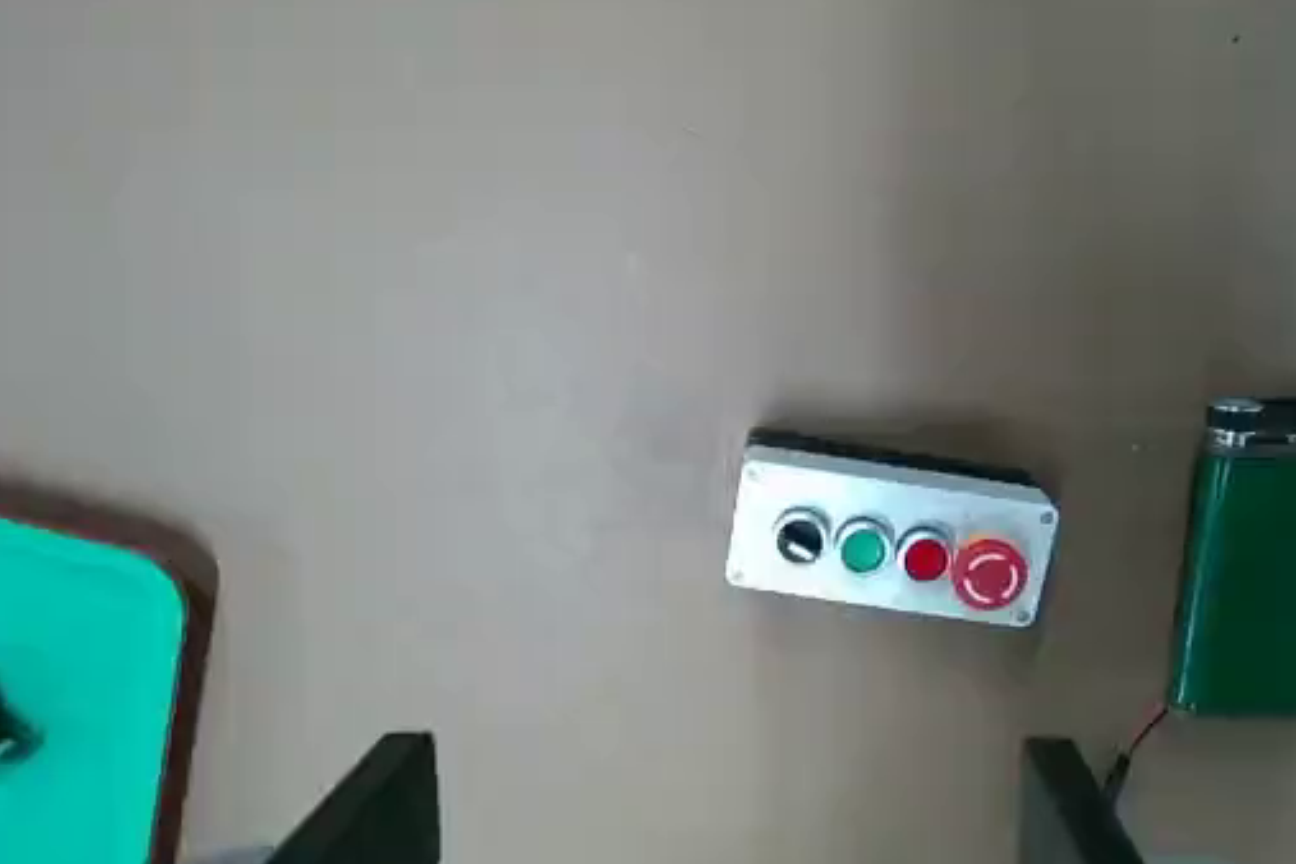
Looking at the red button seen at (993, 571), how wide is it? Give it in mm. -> 37
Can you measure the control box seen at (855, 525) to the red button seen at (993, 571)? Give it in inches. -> 2.9
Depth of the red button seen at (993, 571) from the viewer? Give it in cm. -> 51.0
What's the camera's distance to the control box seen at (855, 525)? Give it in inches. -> 20.4
